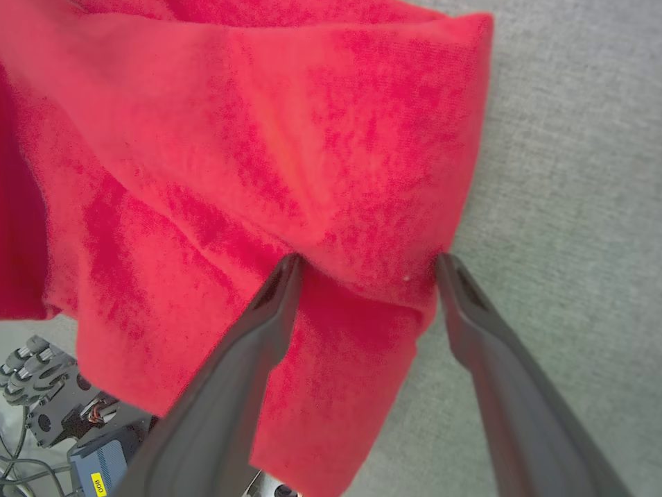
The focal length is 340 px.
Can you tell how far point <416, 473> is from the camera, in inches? Point <416, 473> appears at a camera distance of 5 in.
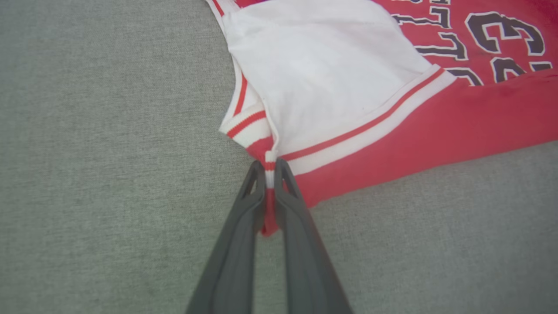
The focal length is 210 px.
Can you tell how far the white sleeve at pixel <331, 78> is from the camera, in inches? The white sleeve at pixel <331, 78> appears at a camera distance of 6 in.
